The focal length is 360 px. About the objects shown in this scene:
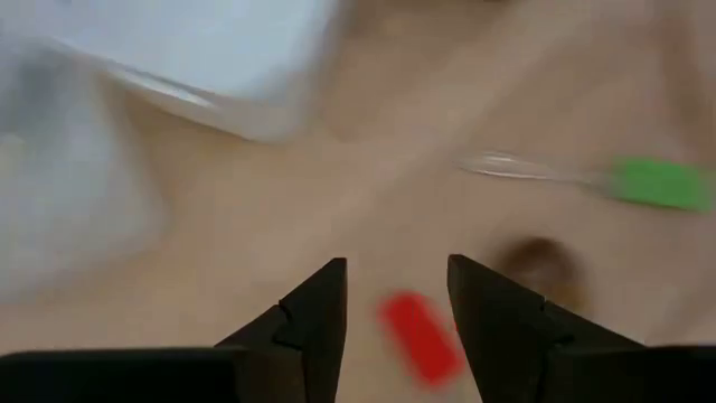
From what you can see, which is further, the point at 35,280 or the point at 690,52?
the point at 690,52

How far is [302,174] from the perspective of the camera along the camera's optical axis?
25.6cm

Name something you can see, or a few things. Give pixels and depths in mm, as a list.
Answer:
- red spatula [416, 336]: 227 mm

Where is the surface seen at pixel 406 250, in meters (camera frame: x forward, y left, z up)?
(0.244, -0.031, -0.030)

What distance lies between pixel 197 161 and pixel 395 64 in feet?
0.54

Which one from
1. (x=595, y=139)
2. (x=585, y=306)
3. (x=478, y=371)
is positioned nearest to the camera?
(x=478, y=371)

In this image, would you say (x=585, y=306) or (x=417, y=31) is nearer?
(x=585, y=306)

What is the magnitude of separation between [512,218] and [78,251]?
0.30m

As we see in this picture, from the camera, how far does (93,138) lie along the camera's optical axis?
10.26 inches

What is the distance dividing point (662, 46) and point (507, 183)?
17.4 centimetres

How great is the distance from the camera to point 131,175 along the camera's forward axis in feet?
0.84

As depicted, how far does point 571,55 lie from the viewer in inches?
10.98

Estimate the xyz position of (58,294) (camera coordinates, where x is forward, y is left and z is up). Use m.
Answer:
(0.237, 0.200, -0.059)

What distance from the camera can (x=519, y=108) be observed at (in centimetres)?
26.8

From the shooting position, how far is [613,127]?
265mm

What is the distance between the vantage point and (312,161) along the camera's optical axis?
25.9cm

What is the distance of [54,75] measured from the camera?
0.27 m

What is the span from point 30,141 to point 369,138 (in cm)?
24.4
